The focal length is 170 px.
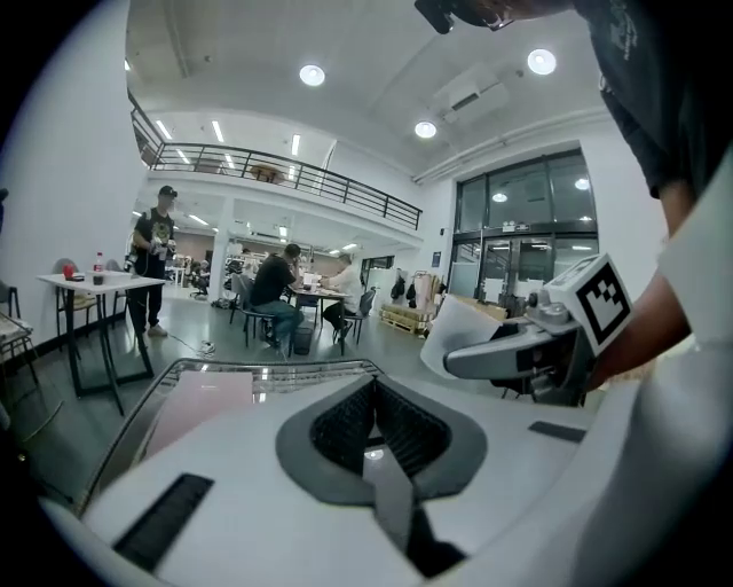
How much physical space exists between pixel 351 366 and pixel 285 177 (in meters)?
5.047

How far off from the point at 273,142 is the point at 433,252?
21.467 feet

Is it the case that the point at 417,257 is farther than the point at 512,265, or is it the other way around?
the point at 417,257

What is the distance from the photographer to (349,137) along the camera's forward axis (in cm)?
379.5

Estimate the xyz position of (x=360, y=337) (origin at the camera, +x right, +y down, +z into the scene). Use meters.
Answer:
(-0.141, 0.755, 2.859)

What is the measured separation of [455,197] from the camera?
4406 millimetres

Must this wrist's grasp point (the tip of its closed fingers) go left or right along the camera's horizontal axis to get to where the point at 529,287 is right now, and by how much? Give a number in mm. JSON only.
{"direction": "right", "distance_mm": 3230}

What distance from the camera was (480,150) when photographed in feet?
10.314

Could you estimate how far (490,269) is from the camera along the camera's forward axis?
3.534 metres

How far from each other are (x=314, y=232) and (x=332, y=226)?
1067 millimetres

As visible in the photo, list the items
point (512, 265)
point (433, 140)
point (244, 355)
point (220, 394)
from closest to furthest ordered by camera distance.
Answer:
1. point (220, 394)
2. point (244, 355)
3. point (512, 265)
4. point (433, 140)

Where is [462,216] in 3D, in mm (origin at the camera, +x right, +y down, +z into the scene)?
(2692, -2217, 4389)

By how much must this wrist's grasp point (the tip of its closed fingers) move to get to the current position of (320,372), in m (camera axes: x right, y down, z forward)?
(-0.150, 0.178, 0.360)

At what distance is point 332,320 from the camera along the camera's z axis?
240.3cm

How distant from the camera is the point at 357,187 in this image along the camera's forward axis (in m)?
4.376

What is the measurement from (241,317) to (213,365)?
294.6 cm

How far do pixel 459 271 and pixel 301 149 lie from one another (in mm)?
6607

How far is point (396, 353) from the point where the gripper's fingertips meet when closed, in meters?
2.491

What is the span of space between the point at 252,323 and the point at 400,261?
499.7cm

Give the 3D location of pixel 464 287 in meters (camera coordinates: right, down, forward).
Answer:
(2.476, -0.150, 4.136)

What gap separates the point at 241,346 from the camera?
1.678m

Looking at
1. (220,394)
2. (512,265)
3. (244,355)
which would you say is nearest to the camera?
(220,394)

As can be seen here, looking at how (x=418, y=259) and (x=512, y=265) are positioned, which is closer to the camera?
(x=512, y=265)

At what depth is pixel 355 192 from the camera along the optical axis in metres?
4.368

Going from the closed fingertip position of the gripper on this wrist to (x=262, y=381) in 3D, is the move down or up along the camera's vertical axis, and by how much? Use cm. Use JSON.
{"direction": "down", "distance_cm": 16.5}

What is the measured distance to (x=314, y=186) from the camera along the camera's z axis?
407.4 cm

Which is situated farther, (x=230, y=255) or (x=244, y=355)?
(x=230, y=255)
